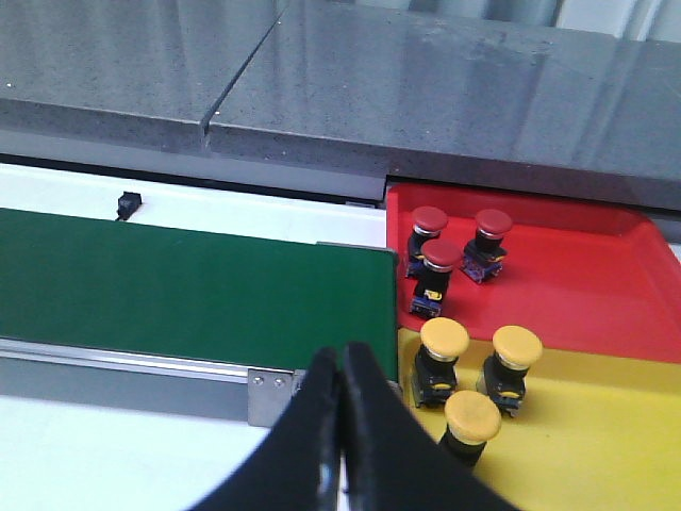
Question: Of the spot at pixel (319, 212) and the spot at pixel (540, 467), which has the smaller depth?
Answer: The spot at pixel (540, 467)

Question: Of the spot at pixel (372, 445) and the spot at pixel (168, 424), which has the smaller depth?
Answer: The spot at pixel (372, 445)

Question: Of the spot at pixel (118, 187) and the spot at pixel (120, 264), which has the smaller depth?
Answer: The spot at pixel (120, 264)

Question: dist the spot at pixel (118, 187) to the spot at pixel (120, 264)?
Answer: 248 millimetres

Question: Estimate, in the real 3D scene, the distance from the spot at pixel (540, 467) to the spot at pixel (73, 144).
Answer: 624 millimetres

